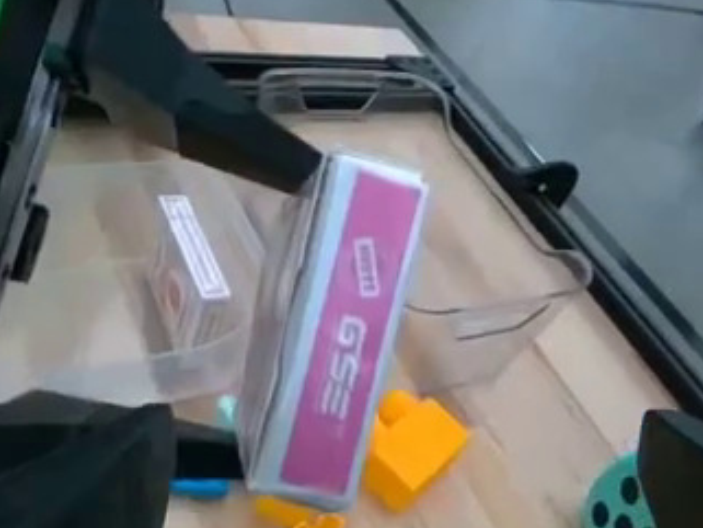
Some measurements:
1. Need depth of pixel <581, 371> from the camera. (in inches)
22.8 in
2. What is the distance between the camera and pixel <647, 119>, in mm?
3447 mm
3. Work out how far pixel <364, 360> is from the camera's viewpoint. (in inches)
5.2 in
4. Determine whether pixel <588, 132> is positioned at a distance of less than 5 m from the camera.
yes
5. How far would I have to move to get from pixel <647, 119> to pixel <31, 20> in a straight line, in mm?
3652 mm
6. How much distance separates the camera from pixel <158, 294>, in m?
0.482 m
